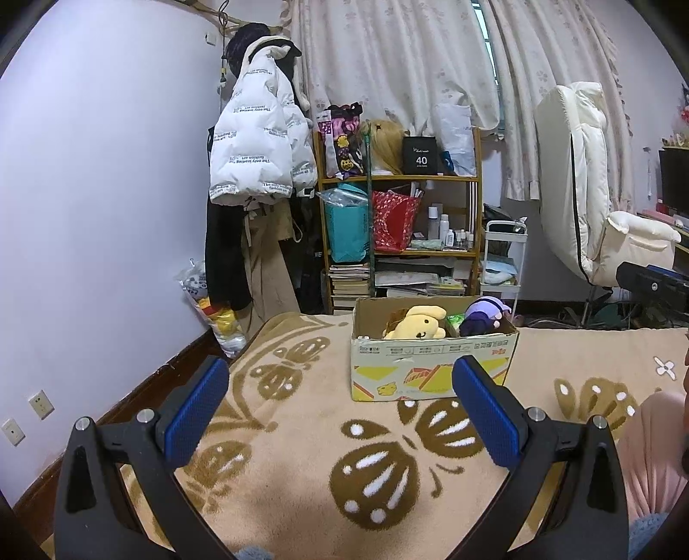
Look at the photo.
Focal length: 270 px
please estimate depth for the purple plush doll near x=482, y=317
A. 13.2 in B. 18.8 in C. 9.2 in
A
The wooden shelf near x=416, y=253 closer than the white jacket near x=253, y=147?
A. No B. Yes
A
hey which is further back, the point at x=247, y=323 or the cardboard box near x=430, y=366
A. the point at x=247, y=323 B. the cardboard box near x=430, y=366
A
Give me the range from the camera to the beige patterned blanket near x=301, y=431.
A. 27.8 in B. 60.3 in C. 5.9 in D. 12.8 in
D
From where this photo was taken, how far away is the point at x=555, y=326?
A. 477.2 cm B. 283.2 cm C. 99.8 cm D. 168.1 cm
C
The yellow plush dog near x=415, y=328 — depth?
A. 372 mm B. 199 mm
A
